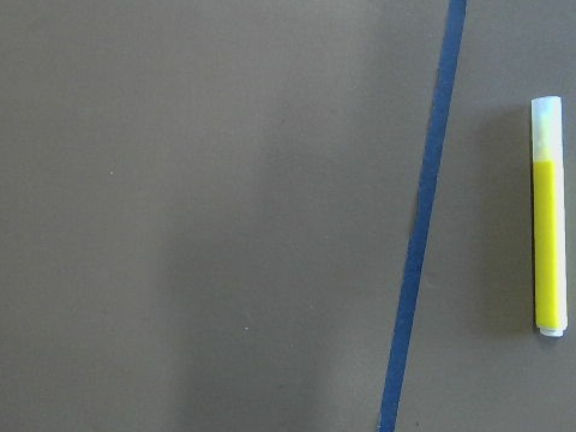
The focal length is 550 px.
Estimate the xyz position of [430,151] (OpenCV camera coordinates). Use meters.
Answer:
(0.084, -0.038, 0.326)

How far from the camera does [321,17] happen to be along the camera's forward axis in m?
0.334

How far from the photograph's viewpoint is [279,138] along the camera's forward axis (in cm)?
33.9

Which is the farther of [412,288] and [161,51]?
[161,51]

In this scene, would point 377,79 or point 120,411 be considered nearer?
point 377,79

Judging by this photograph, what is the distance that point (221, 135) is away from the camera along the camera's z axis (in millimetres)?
345

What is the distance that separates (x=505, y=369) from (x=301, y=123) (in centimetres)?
18.7

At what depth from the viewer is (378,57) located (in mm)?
329

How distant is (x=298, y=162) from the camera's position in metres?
0.338

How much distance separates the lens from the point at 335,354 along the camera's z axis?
1.105 feet

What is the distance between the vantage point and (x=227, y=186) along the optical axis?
34.5 centimetres

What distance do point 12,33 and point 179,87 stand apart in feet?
0.402

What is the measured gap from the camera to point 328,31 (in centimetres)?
33.3

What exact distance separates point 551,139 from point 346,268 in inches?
5.37

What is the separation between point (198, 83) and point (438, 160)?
155mm

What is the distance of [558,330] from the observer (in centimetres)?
30.9

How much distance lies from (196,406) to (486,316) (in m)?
0.185

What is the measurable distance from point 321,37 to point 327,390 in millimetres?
214

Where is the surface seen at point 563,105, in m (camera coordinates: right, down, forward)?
(0.157, -0.063, 0.314)

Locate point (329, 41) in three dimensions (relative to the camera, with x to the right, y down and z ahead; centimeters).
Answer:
(2.5, -10.6, 33.3)
